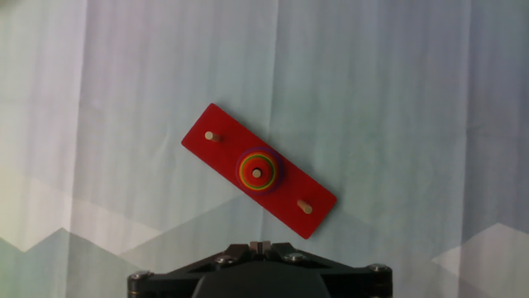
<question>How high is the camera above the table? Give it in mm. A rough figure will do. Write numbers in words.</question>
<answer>four hundred twenty-six millimetres</answer>
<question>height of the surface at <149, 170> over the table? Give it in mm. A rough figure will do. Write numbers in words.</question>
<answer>zero millimetres</answer>
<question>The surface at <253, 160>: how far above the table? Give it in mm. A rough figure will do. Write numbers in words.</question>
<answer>fifty-one millimetres</answer>
